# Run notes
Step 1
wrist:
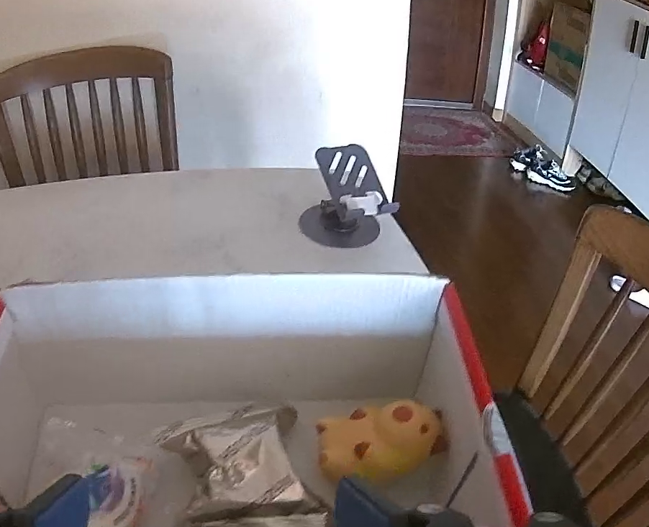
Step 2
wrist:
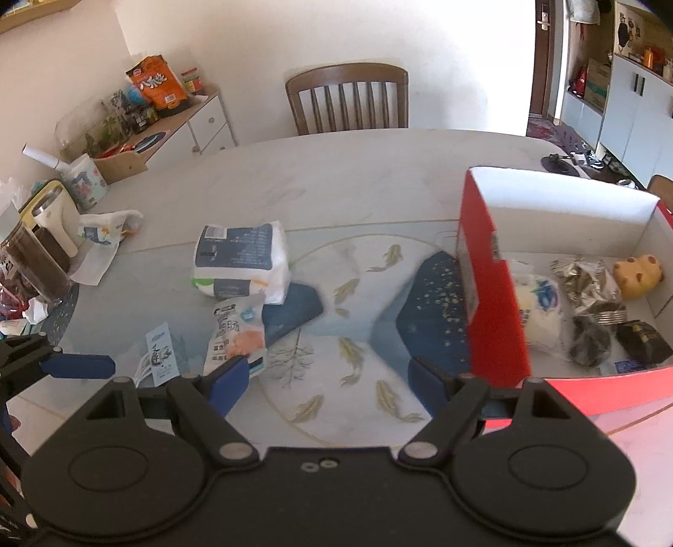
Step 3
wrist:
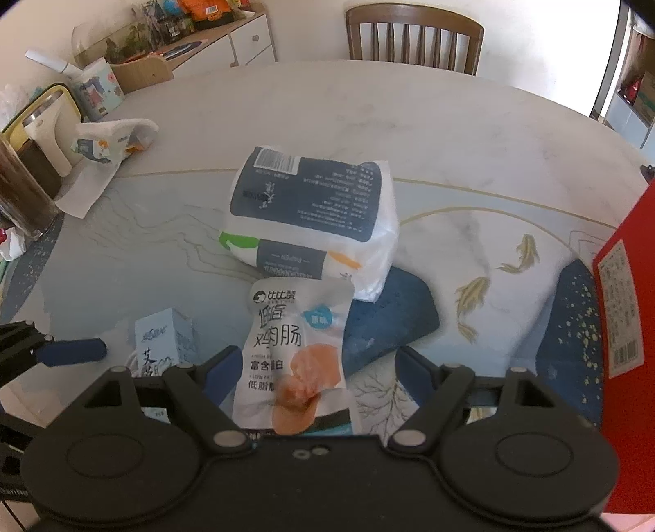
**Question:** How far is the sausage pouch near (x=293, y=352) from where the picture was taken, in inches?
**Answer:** Somewhere near 6.5 inches.

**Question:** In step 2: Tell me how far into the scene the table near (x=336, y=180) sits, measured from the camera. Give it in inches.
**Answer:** The camera is 18.3 inches from the table near (x=336, y=180).

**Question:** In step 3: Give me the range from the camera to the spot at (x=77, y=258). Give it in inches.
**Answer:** 9.8 inches.

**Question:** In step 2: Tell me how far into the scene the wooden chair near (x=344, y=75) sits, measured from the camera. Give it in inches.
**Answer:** Depth: 37.4 inches.

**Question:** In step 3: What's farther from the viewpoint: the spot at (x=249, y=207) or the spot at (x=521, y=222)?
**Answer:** The spot at (x=521, y=222) sits farther back.

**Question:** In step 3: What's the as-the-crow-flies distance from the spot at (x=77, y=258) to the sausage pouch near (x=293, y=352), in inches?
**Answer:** About 10.4 inches.

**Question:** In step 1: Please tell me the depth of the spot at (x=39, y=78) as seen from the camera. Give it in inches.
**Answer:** Its depth is about 40.7 inches.

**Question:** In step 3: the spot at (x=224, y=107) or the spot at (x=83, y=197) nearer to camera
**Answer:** The closer one is the spot at (x=83, y=197).

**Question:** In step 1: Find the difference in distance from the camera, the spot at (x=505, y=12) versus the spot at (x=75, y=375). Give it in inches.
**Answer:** It's 89.8 inches farther away.

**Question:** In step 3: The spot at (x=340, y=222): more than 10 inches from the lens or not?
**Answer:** no

